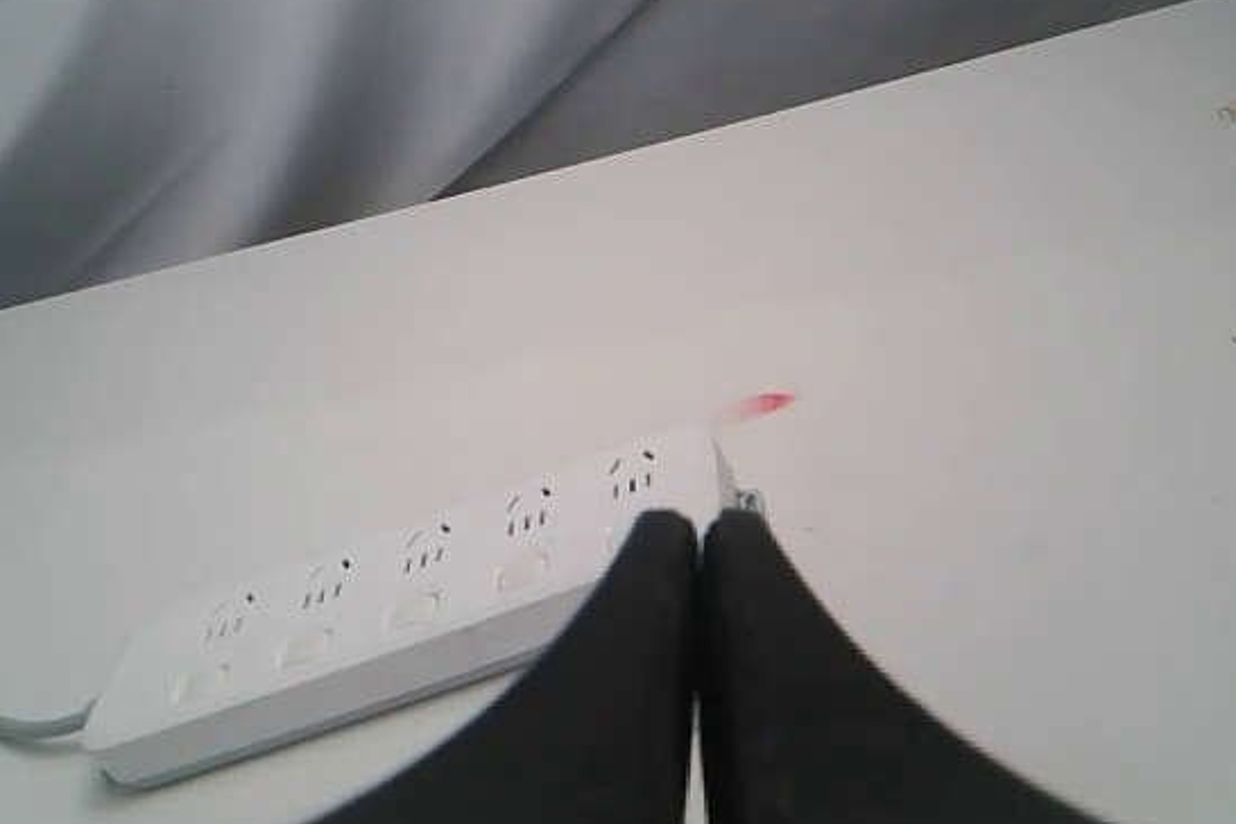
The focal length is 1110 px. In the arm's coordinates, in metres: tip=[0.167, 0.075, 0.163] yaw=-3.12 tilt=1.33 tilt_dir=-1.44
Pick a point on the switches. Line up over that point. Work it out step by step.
Switches: pixel (417, 607)
Where the gripper would land: below the image
Gap right in the image ~ -0.164 m
Gap up in the image ~ 0.185 m
Image right, in the arm's axes = (cos(yaw), sin(yaw)) = (cos(-3.12), sin(-3.12)) = (-1.000, -0.022)
Image up, in the arm's axes = (-sin(yaw), cos(yaw)) = (0.022, -1.000)
Move = gap right * image right + gap up * image up = -0.164 * (-1.000, -0.022) + 0.185 * (0.022, -1.000) = (0.168, -0.181) m
Goal = tip + move = (0.167, 0.075) + (0.168, -0.181) = (0.335, -0.106) m
Distance to move = sqrt(0.168**2 + (-0.181)**2) = 0.247 m
Lined up before moving (within 0.02 m)? 0.247 >= 0.02, so no
